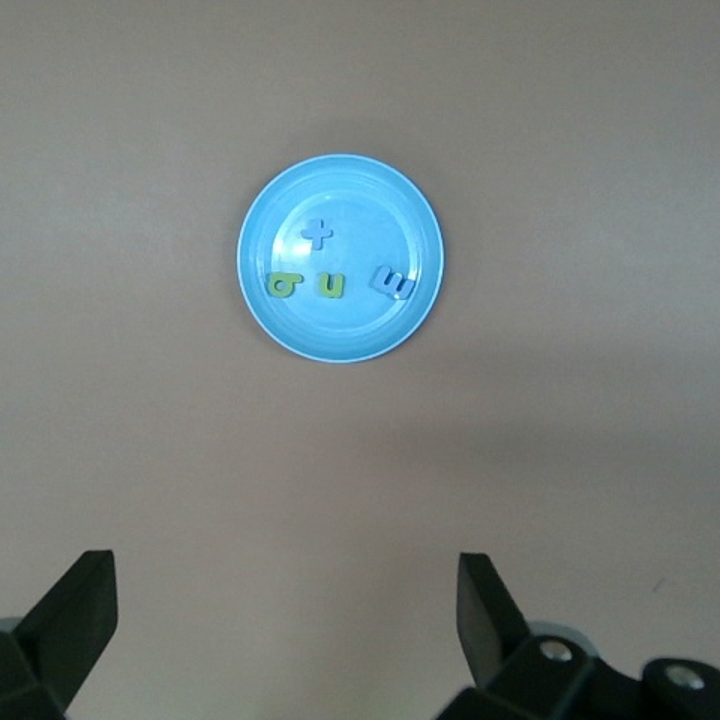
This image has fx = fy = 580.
Measured across, the blue plate comes to 7.9 inches.
The camera depth at the blue plate is 22.8 inches.
